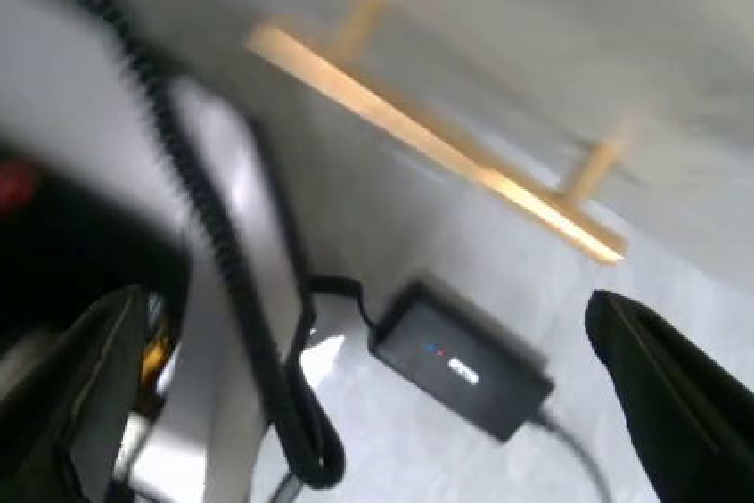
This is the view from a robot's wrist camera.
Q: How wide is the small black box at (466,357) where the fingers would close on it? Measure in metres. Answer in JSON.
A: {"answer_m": 0.107}
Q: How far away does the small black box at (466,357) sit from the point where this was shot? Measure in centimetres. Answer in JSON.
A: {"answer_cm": 70.0}
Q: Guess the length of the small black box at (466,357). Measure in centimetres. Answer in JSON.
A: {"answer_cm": 23.1}
